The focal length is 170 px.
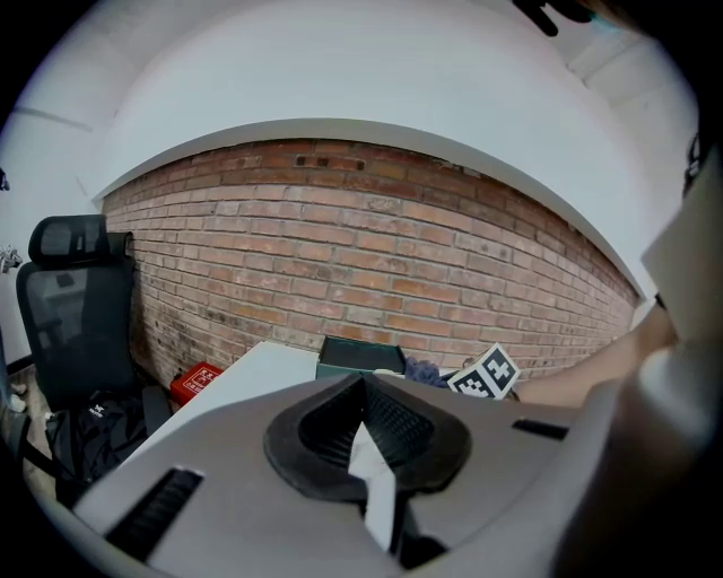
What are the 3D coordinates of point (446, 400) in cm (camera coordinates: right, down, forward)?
(4.2, 5.5, 7.1)

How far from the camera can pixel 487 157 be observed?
1.091ft

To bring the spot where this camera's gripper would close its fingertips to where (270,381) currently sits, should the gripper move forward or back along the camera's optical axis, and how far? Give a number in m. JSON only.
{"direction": "forward", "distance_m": 0.277}

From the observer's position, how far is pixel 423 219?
49.1 cm

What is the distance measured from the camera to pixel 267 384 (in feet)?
1.215

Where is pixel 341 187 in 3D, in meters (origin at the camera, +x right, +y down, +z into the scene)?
(-0.062, -0.316, 0.483)

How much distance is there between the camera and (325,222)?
0.503 m

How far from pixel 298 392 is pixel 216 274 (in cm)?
70.5

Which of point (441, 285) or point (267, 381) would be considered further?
point (441, 285)

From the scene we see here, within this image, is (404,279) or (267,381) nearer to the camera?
(267,381)

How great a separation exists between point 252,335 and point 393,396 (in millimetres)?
664

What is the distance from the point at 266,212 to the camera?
1.642ft

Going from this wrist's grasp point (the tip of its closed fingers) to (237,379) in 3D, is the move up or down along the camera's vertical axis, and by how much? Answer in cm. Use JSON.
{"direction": "down", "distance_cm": 18.2}

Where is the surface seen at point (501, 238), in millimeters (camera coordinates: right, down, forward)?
(491, -178, 489)

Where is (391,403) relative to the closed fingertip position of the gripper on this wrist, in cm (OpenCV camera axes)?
(0.7, 0.5, -3.4)

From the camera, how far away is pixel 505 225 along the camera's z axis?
481 mm

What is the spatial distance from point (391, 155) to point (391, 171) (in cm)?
5.9

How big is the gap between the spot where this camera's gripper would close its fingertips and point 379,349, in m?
0.442

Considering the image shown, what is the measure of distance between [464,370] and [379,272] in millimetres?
361

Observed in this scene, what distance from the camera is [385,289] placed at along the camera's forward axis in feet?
1.733

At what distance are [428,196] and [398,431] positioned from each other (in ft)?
1.903

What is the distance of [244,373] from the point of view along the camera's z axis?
1.262ft

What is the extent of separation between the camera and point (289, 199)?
492 mm

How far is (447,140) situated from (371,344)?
0.633 metres
